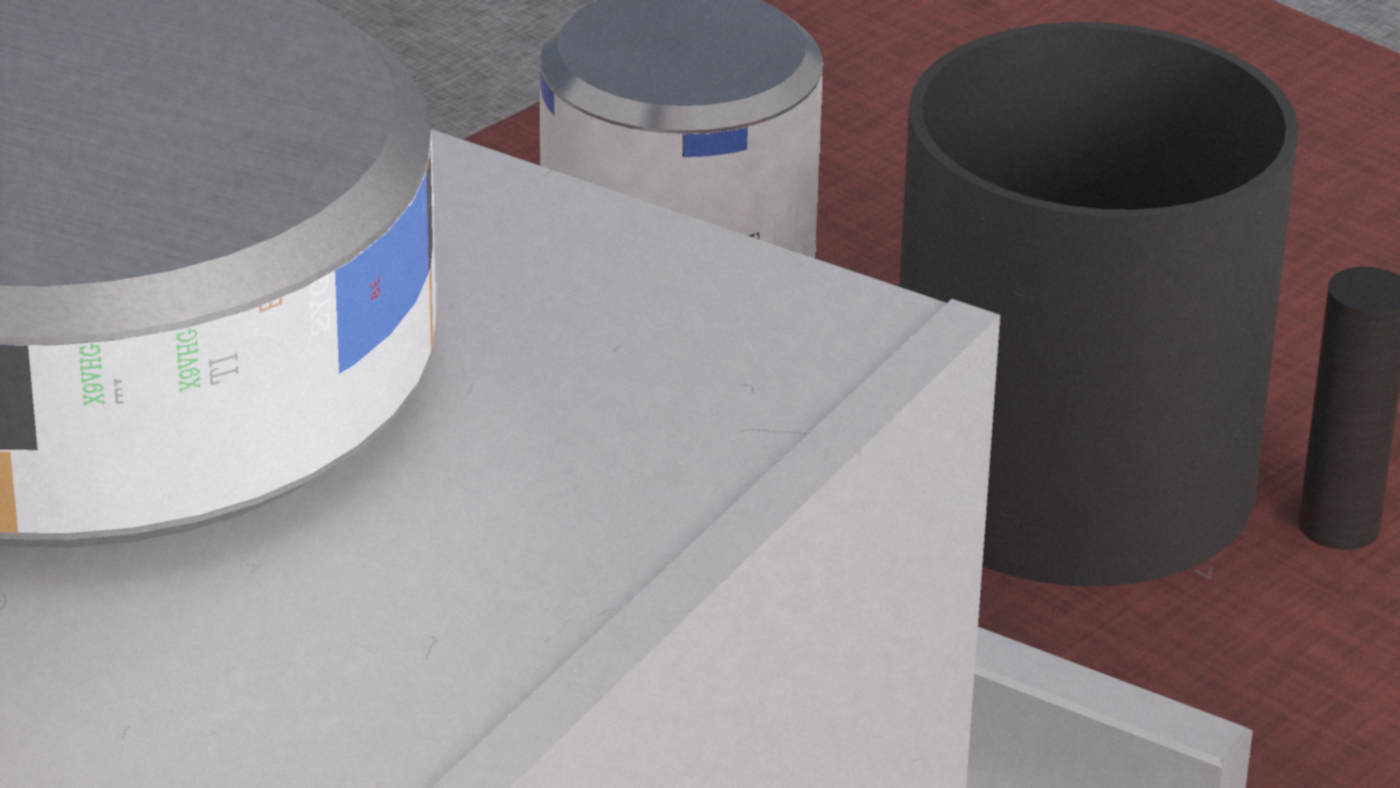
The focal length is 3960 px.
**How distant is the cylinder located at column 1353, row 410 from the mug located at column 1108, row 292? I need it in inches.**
around 3.1 inches

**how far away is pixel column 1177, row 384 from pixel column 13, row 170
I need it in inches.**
around 20.3 inches

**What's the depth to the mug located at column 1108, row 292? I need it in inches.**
around 35.8 inches

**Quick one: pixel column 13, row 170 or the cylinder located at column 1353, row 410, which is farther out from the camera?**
the cylinder located at column 1353, row 410

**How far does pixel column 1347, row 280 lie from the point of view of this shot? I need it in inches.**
around 37.1 inches

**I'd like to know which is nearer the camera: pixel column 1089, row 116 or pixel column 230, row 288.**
pixel column 230, row 288

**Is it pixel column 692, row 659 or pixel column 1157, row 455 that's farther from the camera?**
pixel column 1157, row 455

